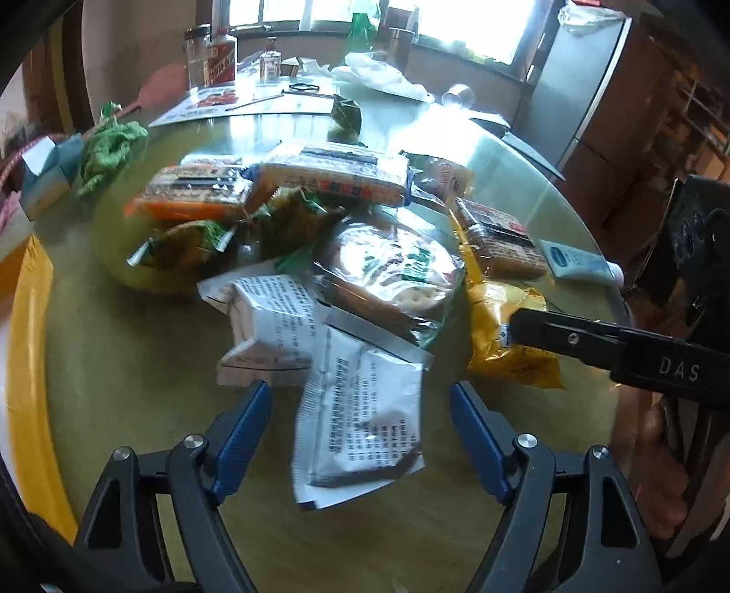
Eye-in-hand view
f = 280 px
Comparing pixel (263, 148) and pixel (446, 282), the smaller distance from the camera belongs to pixel (446, 282).
The estimated distance from the blue-edged biscuit pack @ (337, 175) to the silver-white packet @ (360, 415) is 150 millimetres.
Pixel (165, 160) lies at a distance from pixel (263, 148) of about 123 millimetres.
The z-distance from the camera to the blue-edged biscuit pack @ (337, 175) is 175 millimetres.
